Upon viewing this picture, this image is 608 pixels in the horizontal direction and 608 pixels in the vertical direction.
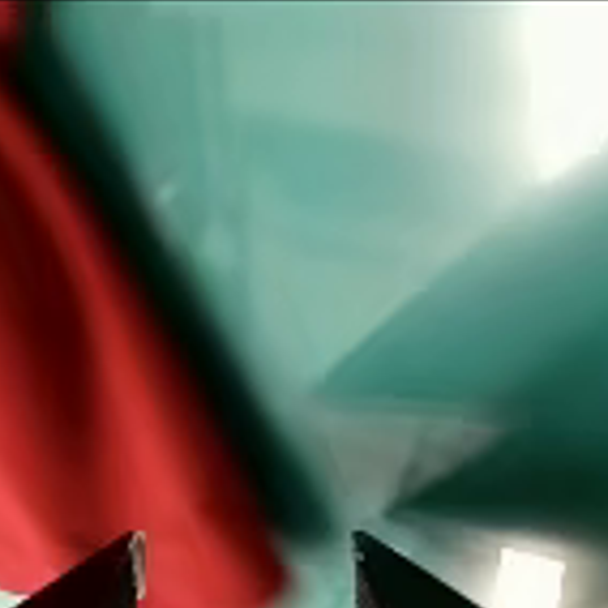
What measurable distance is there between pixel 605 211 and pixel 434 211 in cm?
2.4

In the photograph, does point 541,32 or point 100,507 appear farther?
point 100,507

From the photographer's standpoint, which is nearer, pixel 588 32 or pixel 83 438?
pixel 588 32

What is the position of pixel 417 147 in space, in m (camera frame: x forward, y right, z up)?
(0.144, 0.016, 0.022)

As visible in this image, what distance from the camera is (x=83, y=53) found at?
0.170 metres

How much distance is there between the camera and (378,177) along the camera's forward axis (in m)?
0.150

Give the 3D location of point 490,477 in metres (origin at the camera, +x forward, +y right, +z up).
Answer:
(0.161, 0.030, -0.028)

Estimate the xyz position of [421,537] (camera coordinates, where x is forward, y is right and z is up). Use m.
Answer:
(0.175, 0.021, -0.042)

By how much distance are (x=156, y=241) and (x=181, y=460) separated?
4.1 cm

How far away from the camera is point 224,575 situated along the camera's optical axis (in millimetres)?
186

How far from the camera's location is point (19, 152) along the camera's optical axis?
0.561 feet

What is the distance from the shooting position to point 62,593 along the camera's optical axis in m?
0.132

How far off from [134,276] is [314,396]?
0.040 m

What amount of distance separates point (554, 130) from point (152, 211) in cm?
7.4

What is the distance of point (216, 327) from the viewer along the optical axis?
0.181 m

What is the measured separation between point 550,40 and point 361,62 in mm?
26

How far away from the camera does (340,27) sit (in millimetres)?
144

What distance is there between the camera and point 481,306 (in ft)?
0.490

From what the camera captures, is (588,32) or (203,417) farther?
(203,417)

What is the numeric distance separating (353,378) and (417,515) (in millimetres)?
28

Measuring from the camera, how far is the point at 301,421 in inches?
7.06
